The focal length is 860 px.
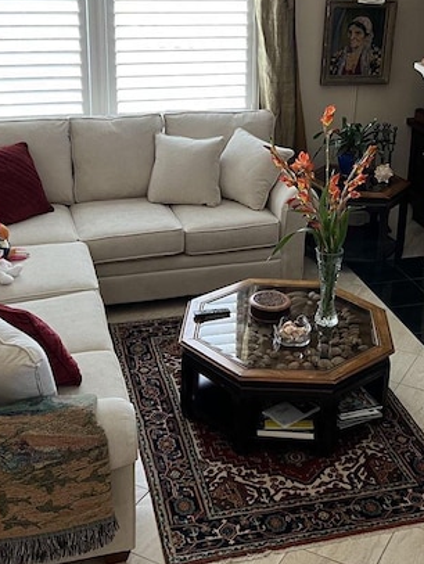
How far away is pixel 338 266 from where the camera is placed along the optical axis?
376 centimetres

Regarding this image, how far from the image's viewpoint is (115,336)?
15.2 feet

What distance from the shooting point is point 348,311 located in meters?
4.00

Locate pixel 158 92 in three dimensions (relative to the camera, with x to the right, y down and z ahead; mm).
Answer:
(-343, -1211, 5441)

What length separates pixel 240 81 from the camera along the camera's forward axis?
5.55 metres

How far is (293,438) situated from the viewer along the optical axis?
3.66m

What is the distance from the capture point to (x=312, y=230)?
3741 millimetres

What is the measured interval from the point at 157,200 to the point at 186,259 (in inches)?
18.0

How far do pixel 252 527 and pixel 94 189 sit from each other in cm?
243

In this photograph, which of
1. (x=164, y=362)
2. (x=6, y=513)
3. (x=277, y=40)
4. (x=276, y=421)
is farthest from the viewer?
(x=277, y=40)

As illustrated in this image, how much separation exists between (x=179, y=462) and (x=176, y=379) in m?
0.63

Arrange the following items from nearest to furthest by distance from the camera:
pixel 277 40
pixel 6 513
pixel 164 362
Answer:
pixel 6 513 → pixel 164 362 → pixel 277 40

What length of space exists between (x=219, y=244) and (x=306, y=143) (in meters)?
1.31

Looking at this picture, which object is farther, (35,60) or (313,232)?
(35,60)

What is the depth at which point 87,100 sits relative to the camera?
537 centimetres

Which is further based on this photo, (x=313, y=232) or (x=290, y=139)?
(x=290, y=139)

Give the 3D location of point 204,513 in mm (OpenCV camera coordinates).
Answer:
(-21, 868, 3418)

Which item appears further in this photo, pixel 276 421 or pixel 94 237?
pixel 94 237

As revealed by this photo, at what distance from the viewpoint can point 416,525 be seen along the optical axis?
3.35m

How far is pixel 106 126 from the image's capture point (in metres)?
5.09

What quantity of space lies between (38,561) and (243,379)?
100cm

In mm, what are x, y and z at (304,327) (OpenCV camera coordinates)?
(398, 194, 3728)

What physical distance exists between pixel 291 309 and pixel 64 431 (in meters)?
1.44
